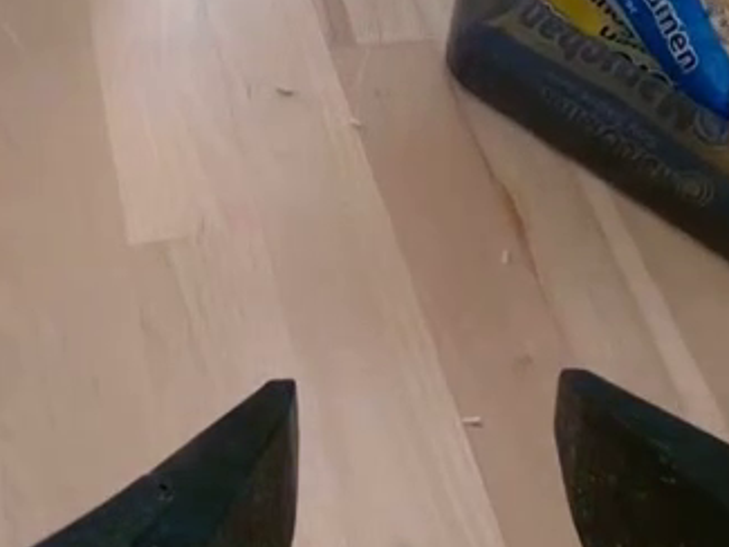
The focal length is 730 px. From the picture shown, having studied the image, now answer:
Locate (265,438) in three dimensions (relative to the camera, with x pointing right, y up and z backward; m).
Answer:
(-0.011, -0.019, -0.082)

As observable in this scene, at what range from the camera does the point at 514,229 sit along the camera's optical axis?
284 mm

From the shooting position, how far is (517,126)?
311 millimetres

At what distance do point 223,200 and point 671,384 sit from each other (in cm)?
17.5

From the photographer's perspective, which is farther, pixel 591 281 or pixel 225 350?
pixel 591 281

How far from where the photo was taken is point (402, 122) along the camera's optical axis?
30.2 centimetres

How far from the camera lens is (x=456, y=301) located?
264 millimetres

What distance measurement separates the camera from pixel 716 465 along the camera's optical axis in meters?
0.07

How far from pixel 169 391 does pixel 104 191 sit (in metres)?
0.08

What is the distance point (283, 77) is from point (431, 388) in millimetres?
144

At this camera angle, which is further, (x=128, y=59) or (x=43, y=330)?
(x=128, y=59)

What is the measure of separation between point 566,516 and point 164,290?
15.1 centimetres

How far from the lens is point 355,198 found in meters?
0.28

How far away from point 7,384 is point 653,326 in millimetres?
225

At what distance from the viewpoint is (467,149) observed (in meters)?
0.30

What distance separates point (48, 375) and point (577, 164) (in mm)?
219

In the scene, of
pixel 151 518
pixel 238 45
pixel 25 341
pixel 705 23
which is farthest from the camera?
pixel 238 45

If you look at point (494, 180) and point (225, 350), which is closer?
point (225, 350)

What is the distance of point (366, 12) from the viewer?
1.082 feet

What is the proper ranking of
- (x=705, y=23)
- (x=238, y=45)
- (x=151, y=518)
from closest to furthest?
(x=151, y=518) < (x=705, y=23) < (x=238, y=45)

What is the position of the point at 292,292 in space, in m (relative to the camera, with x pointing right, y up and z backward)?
(-0.025, -0.007, -0.254)

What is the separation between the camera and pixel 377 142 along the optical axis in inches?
11.58

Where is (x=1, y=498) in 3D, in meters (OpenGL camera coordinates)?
(-0.104, -0.065, -0.204)
